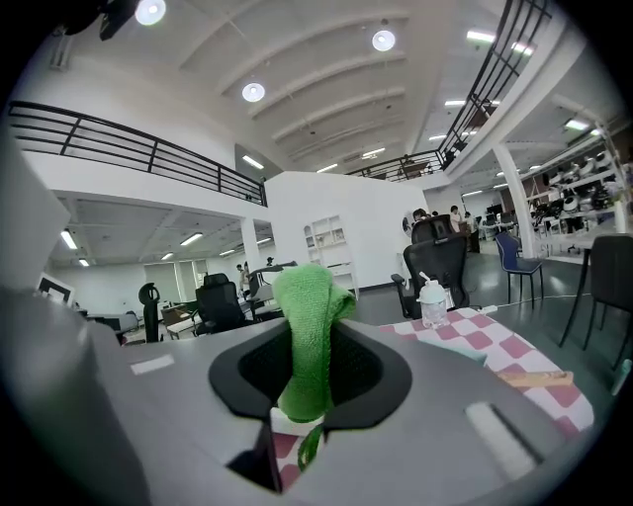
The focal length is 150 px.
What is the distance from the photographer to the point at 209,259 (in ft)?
19.55

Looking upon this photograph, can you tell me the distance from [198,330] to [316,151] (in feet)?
25.28

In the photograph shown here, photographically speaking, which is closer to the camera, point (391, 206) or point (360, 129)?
point (391, 206)

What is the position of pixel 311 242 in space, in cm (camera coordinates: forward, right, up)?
(362.7, -10.7, 8.0)

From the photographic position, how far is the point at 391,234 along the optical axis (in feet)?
10.11

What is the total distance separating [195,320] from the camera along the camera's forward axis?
1847 millimetres

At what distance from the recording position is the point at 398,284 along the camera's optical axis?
119.9 centimetres

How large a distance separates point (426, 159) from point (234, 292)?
677.1cm

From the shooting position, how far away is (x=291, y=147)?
5.94 m

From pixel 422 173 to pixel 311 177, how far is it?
404.8cm

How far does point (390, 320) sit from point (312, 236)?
8.068 ft

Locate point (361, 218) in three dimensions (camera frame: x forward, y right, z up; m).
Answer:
(3.264, 1.047, 0.613)

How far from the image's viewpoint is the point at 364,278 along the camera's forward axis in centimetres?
328.9

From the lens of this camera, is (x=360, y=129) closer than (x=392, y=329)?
No

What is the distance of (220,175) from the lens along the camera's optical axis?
2.90m

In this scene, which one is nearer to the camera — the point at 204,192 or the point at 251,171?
the point at 204,192

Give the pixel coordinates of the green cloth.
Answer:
(308,336)

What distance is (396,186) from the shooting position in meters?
3.03
